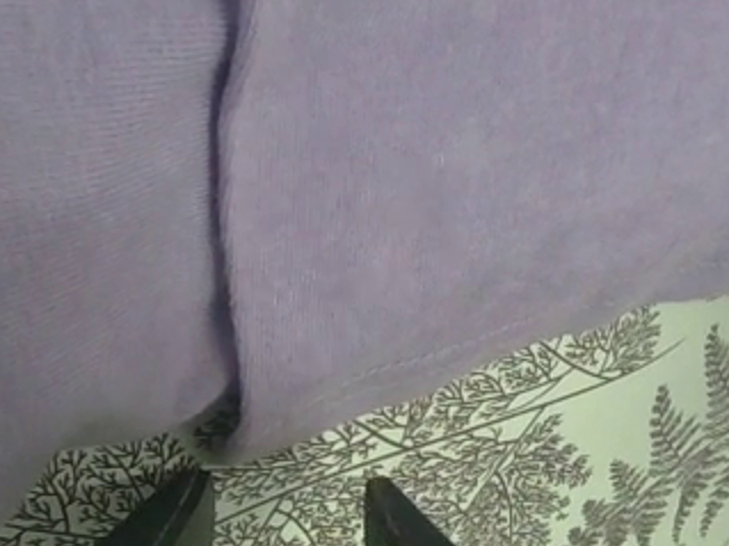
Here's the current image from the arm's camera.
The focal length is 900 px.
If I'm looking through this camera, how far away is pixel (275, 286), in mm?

116 millimeters

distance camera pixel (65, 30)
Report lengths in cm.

9 centimeters

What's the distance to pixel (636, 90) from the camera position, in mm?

137 millimeters

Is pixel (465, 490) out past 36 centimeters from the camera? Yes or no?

no

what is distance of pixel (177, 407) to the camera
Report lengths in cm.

12 centimeters

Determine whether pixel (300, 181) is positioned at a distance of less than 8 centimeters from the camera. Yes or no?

no

